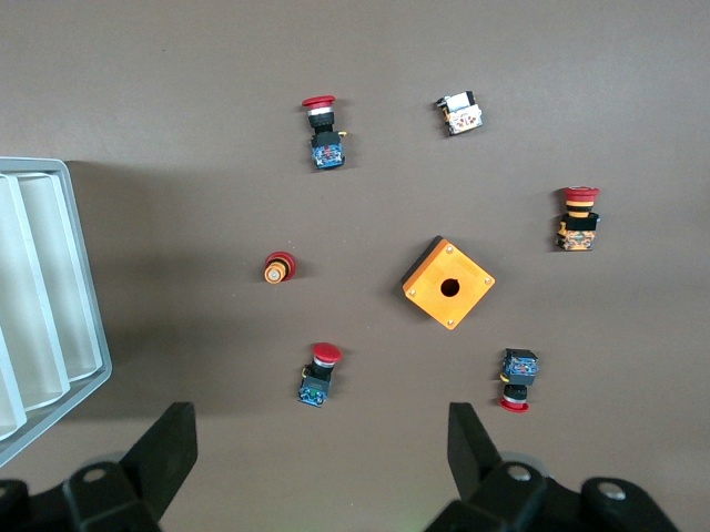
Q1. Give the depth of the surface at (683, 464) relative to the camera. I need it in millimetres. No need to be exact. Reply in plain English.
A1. Approximately 610 mm.

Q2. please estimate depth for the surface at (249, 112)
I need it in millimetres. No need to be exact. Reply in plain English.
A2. That's 500 mm.

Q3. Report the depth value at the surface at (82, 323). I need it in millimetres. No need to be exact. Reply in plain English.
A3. That's 532 mm.

